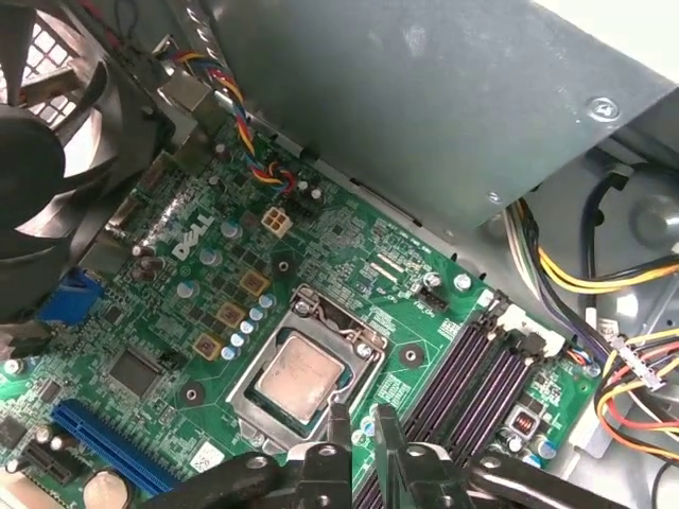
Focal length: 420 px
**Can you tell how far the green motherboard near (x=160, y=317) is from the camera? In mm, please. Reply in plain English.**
Measured from the camera, the green motherboard near (x=160, y=317) is 204 mm away.

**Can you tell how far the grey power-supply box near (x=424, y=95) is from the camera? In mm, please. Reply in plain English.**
Measured from the camera, the grey power-supply box near (x=424, y=95) is 114 mm away.

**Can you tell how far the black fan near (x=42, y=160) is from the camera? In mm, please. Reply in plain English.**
Measured from the camera, the black fan near (x=42, y=160) is 120 mm away.

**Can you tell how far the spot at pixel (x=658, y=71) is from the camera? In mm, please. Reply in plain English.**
Measured from the camera, the spot at pixel (x=658, y=71) is 67 mm away.

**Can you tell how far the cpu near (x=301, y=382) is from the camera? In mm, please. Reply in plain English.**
Measured from the camera, the cpu near (x=301, y=382) is 193 mm away.

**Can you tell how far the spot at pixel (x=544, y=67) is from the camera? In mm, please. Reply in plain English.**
Measured from the camera, the spot at pixel (x=544, y=67) is 80 mm away.

